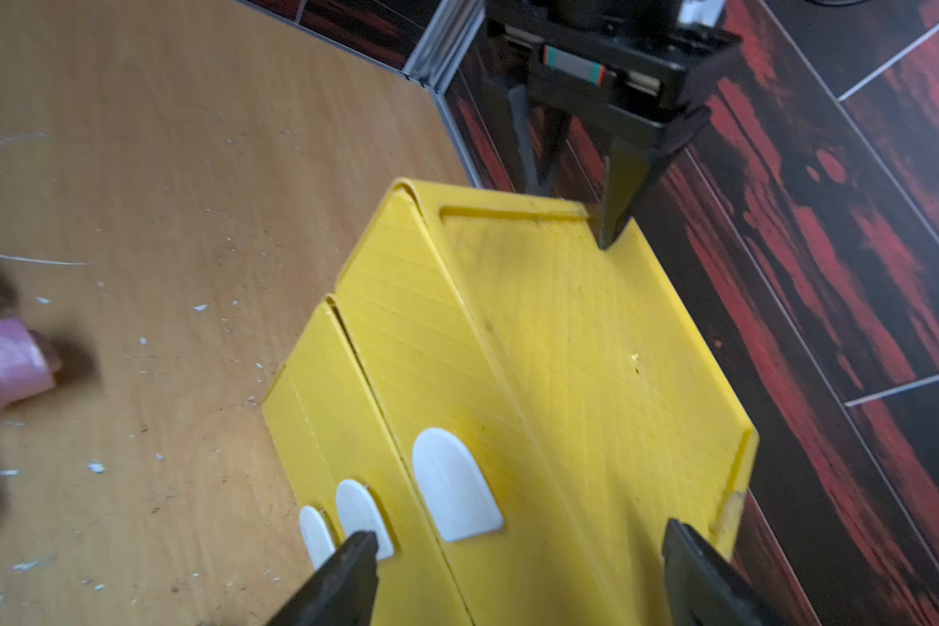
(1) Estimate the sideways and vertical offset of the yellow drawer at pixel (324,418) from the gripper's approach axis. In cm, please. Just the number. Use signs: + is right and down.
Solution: -10.0, 3.7
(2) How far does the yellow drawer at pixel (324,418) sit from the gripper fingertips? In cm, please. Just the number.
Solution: 14.2
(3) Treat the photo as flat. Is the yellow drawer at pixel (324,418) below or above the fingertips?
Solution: above
